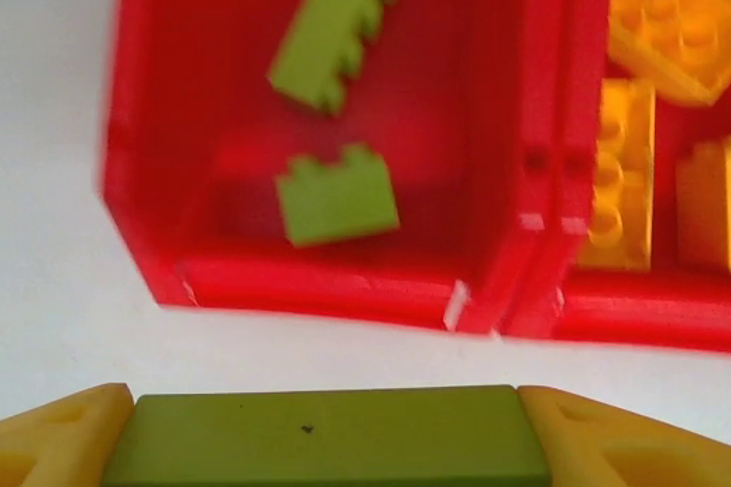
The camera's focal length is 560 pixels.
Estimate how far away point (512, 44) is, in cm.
15.4
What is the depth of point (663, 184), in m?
0.209
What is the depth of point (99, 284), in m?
0.233
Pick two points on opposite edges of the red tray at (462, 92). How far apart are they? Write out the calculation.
True span ≈ 12.1 cm
Edges: (112, 103), (570, 103)
Apparent span = 570 - 112 = 458 px
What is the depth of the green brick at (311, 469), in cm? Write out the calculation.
True span ≈ 5.6 cm
Edges: (107, 469), (548, 469)
Apparent span = 548 - 107 = 441 px
Distance = focal length · true span / apparent span = 560 · 5.6 / 441 = 7.1 cm
